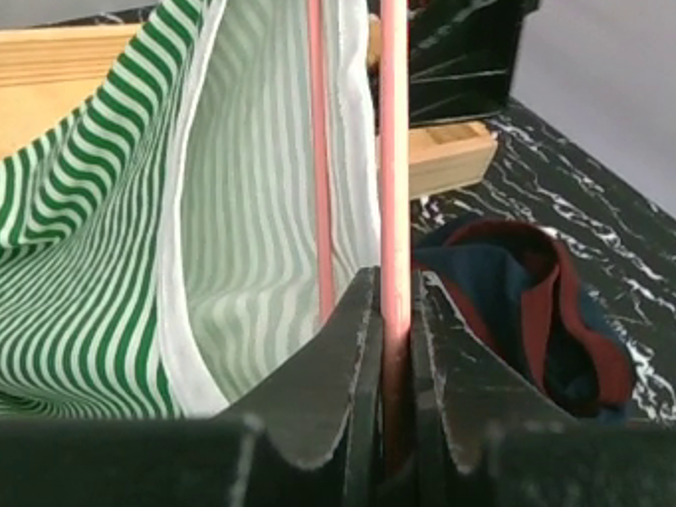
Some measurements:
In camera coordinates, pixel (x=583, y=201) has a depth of 828 mm.
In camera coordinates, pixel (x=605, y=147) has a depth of 906 mm.
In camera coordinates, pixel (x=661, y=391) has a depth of 659 mm.
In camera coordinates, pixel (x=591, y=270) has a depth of 745 mm.
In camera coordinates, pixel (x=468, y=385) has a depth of 90 mm.
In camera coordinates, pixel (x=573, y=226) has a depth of 786 mm.
